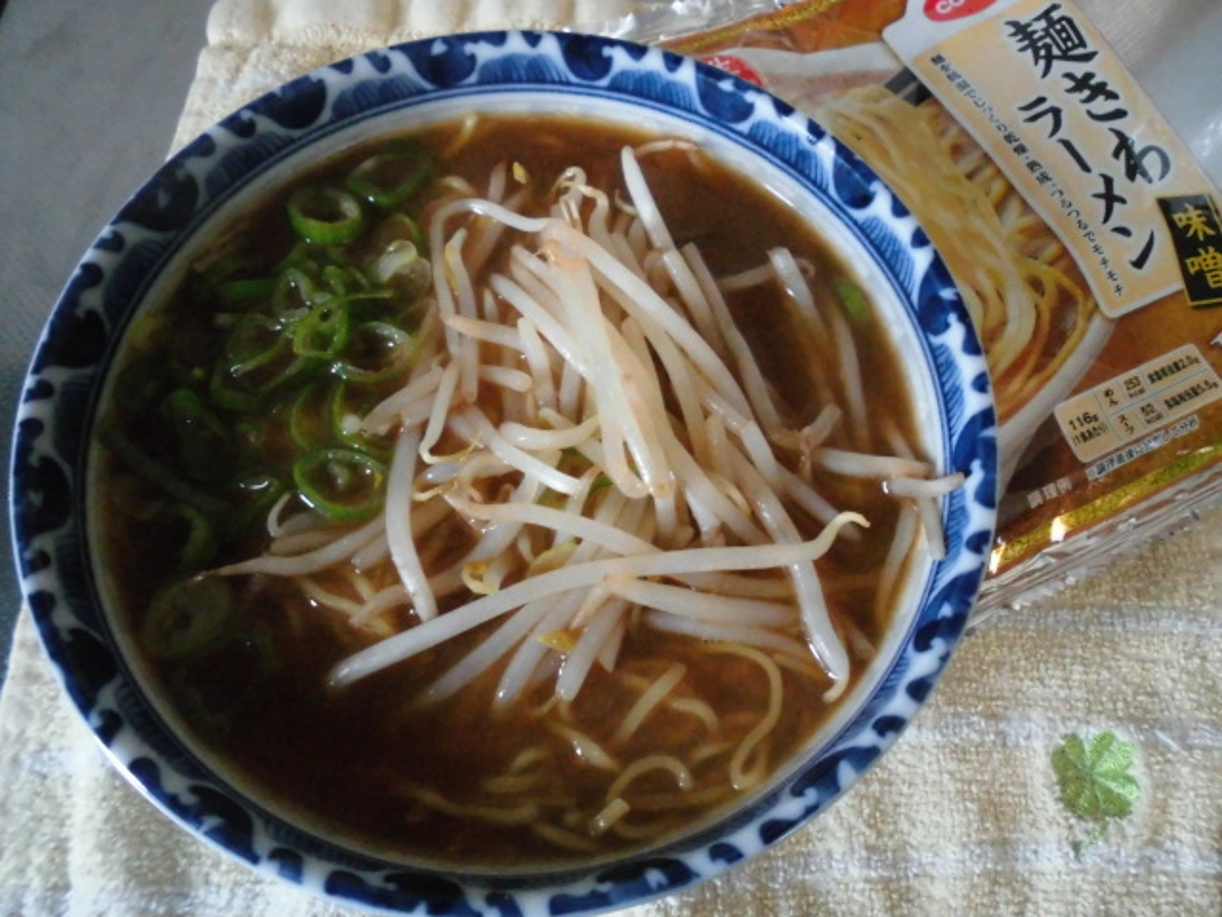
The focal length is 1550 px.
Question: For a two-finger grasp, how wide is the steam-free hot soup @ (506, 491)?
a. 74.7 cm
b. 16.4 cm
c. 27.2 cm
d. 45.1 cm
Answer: b

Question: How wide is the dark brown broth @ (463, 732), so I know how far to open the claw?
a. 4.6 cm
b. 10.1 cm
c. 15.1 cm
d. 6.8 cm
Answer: c

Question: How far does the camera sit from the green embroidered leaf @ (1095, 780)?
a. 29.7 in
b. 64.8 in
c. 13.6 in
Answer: c

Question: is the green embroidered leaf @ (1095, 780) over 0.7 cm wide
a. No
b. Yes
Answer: b

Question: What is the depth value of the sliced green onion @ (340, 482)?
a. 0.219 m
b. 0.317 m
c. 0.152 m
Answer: b

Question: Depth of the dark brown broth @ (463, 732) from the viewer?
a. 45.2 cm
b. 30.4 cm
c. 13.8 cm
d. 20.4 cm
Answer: b

